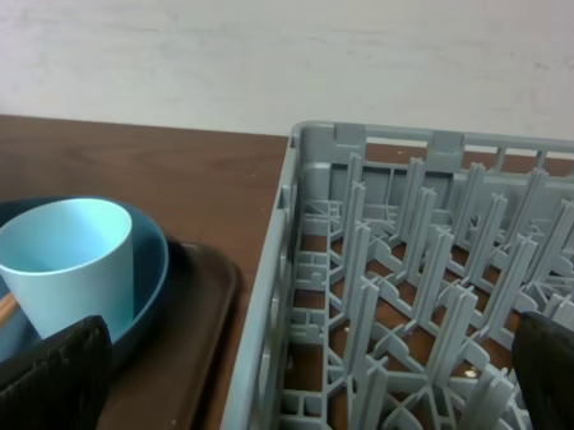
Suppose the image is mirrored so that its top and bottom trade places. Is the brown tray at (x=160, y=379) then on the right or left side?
left
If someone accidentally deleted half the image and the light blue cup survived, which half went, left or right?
right
